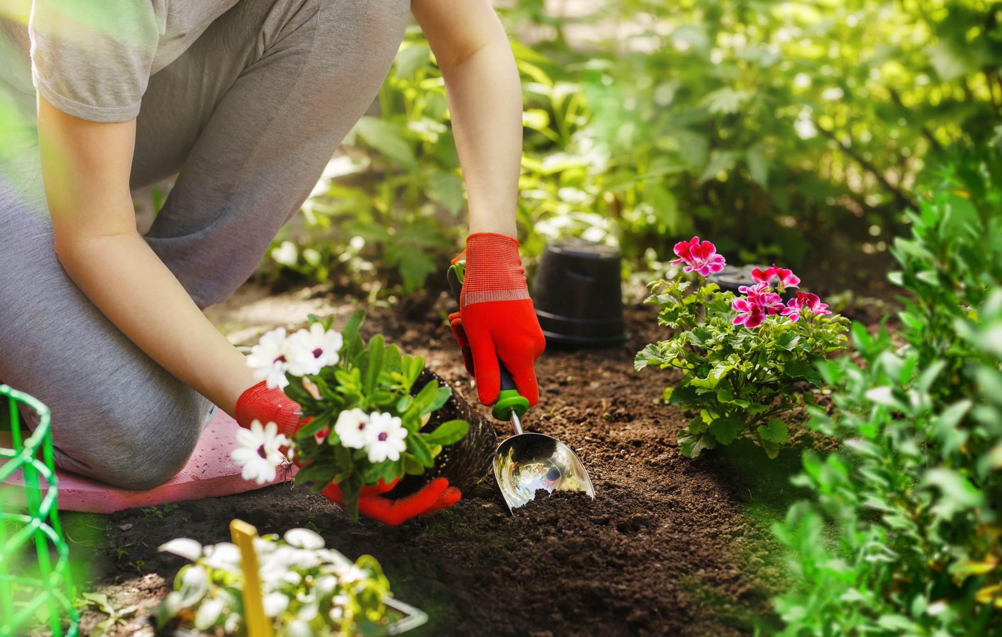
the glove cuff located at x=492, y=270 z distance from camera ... 103.5 cm
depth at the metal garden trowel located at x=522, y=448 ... 104.2 cm
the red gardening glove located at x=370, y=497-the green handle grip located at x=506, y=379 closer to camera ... the red gardening glove
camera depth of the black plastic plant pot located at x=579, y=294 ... 136.9 cm
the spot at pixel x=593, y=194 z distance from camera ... 169.0 cm
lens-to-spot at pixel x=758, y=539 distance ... 95.7 cm
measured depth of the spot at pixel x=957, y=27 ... 170.4 cm
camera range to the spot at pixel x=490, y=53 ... 109.0 cm
